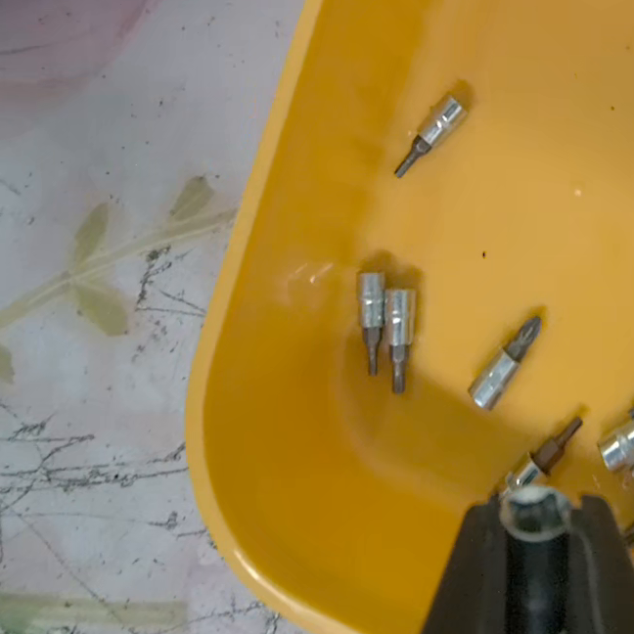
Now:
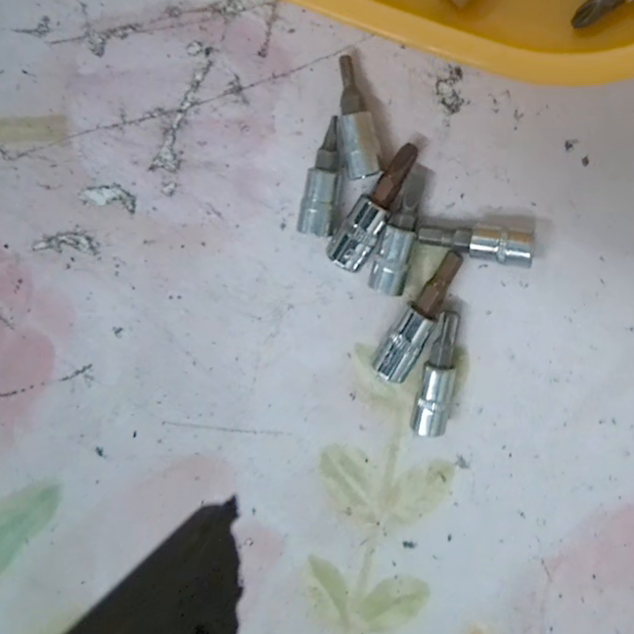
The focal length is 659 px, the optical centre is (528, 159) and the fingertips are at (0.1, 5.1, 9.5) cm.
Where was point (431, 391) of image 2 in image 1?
out of view
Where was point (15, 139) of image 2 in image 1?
[144, 622]
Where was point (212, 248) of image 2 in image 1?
out of view
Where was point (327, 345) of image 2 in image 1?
out of view
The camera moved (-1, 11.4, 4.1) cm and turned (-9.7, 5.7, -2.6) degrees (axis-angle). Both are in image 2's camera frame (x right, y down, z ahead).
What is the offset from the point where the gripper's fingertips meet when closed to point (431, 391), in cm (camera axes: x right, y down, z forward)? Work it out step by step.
Same point in image 1: out of view, so can't triangulate
Depth ~ 19.0 cm
Right of the camera ~ -2.8 cm
Down from the camera ~ 6.3 cm
From the fingertips = (right, down, depth) - fingertips = (-2.8, 6.3, 19.0) - (0.1, 5.1, 9.5) = (-2.9, 1.2, 9.5) cm
Between the fingers? no
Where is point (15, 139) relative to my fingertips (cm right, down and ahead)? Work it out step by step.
Same point in image 1: (144, 622)
Lens distortion: small, but non-square pixels can throw off triangulation
Depth ~ 20.5 cm
Right of the camera = (x - centre x) * depth / focal length = (15 - 528) * 20.5 / 659 = -16.0 cm
Down from the camera = (y - centre y) * depth / focal length = (139 - 159) * 20.5 / 659 = -0.6 cm
From the fingertips = (right, down, depth) - fingertips = (-16.0, -0.6, 20.5) - (0.1, 5.1, 9.5) = (-16.1, -5.7, 11.0) cm
Between the fingers? no
